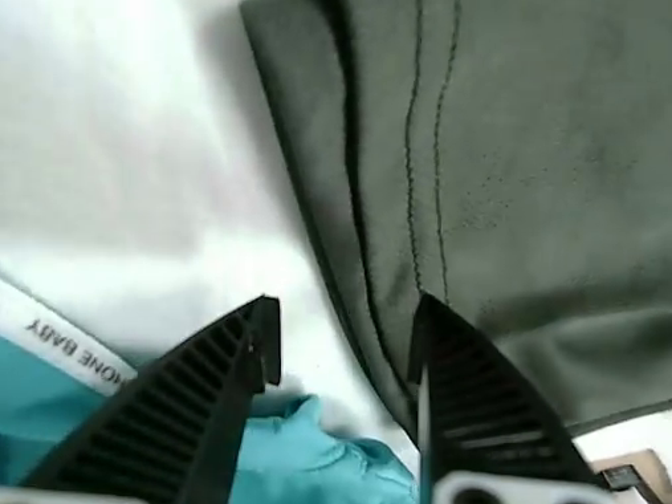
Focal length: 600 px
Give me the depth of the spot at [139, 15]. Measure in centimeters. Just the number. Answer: 9.9
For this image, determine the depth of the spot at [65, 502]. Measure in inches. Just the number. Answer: 2.9
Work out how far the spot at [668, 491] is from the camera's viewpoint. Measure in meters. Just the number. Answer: 0.276
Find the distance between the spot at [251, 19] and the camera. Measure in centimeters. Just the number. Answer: 10.4
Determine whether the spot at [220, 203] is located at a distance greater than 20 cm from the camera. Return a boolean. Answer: False
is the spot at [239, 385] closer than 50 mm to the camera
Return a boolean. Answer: False
